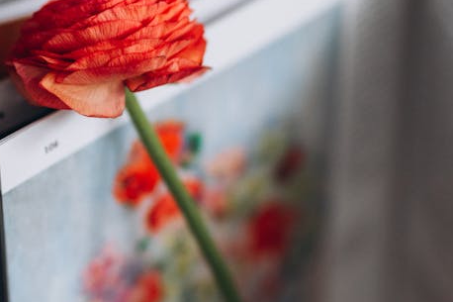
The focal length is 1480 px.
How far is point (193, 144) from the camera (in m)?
0.457
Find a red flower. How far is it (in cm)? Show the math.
Position in the image: (107, 48)
Edge pixels: (9, 70), (200, 26)
Size in the image = sqrt((200 - 9)^2 + (70 - 26)^2) = 196 px
Physical size ≈ 5.1 cm
Depth = focal length * physical size / size in the image = 1480 * 5.1 / 196 = 38.5 cm
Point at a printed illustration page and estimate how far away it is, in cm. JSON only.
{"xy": [152, 292], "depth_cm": 47.2}
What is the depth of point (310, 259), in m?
0.537
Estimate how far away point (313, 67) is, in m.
0.486
